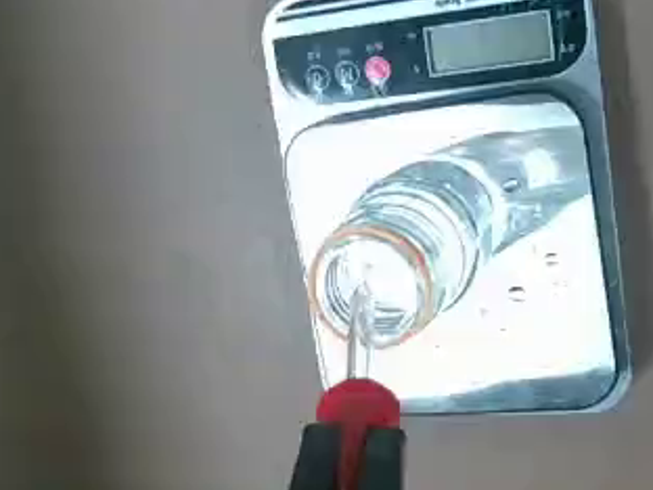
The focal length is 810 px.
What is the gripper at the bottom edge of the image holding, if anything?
A red-ended tool with a thin, clear tip

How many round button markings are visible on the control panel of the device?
There are three round button markings on the panel.

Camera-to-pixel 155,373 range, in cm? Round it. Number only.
47

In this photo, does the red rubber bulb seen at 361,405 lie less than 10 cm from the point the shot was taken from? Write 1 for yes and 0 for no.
0

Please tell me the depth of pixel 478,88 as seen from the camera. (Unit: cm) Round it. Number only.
34

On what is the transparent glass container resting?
On the platform of a digital scale

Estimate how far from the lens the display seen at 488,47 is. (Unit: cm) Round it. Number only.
34

